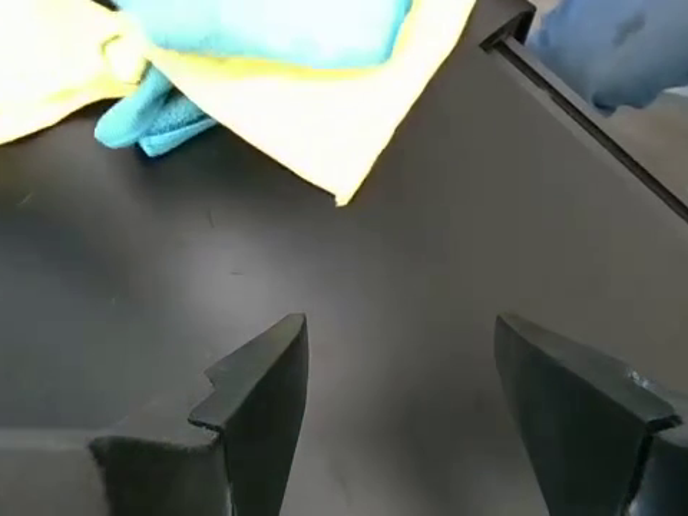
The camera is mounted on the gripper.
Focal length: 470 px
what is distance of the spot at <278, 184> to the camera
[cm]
24.6
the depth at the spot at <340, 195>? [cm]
23.7
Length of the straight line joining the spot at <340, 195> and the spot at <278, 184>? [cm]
3.5
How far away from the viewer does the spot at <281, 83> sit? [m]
0.240
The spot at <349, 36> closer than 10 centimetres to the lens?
No.
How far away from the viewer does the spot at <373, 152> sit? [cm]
24.0
